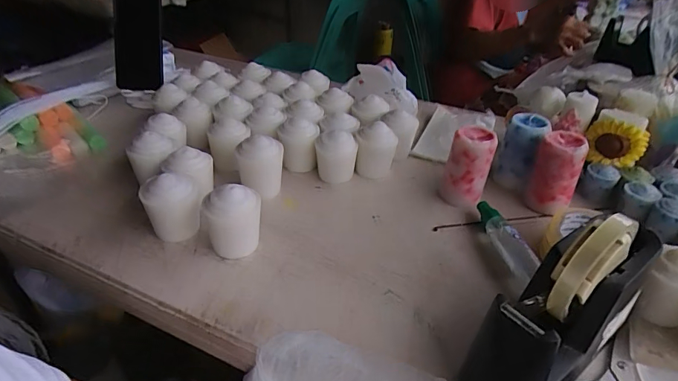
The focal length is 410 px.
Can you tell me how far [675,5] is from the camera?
1.773 ft

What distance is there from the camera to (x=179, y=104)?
1.991 ft

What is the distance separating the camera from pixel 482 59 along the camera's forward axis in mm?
1293

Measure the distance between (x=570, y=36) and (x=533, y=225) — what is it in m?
0.701

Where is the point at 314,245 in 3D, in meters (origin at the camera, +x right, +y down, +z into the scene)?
(-0.028, 0.061, 0.462)

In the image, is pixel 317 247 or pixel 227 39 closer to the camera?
pixel 317 247

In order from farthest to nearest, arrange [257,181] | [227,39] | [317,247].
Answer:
[227,39], [257,181], [317,247]

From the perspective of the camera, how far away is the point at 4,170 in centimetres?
52.1

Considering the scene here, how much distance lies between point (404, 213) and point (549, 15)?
3.754 feet

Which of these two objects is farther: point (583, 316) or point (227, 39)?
point (227, 39)

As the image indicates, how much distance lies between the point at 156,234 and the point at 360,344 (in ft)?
0.826

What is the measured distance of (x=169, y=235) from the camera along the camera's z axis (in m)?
0.451

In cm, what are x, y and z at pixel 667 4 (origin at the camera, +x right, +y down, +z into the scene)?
(43.0, -24.4, 54.4)

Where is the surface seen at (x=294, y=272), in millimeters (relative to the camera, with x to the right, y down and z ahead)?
(-45, 84, 427)

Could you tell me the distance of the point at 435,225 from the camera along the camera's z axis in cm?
50.2

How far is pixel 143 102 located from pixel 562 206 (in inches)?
26.68

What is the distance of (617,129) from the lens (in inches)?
21.08

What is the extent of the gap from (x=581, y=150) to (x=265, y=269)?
380 mm

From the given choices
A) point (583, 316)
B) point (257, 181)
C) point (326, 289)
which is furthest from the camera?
point (257, 181)

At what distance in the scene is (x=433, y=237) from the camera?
48.8 centimetres

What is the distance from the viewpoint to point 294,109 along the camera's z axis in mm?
606

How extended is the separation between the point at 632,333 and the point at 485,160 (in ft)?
0.735

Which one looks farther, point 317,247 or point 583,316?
point 317,247
